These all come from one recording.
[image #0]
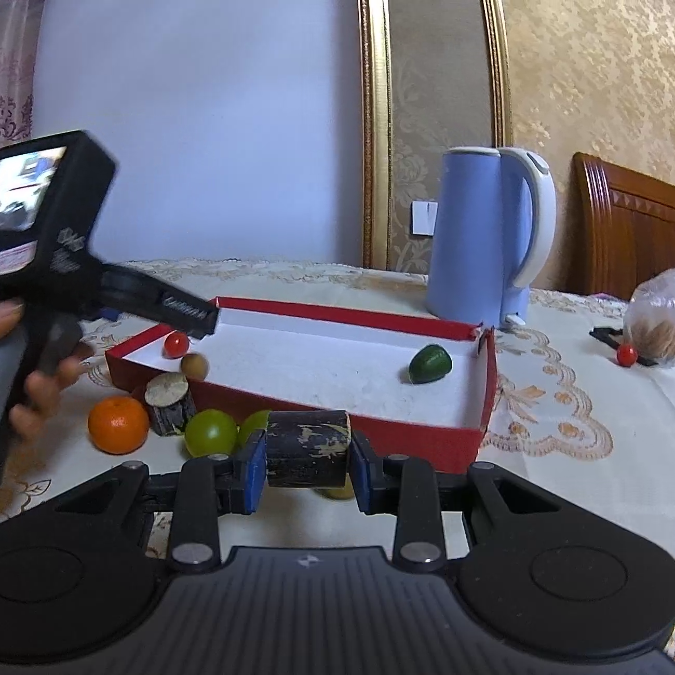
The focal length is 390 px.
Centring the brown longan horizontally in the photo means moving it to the right.
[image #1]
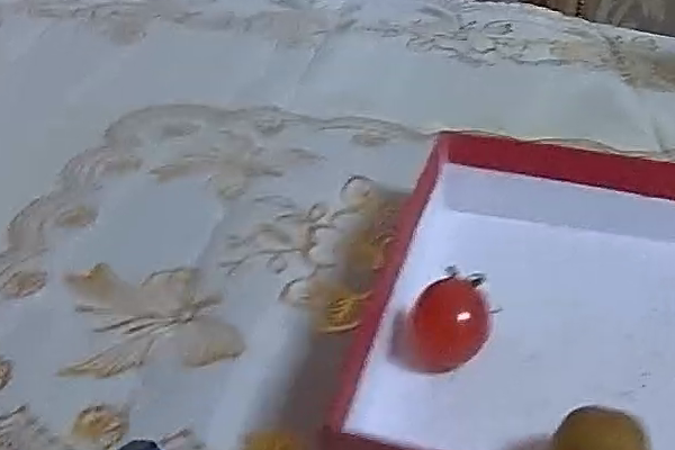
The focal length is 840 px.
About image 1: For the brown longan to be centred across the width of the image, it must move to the left.
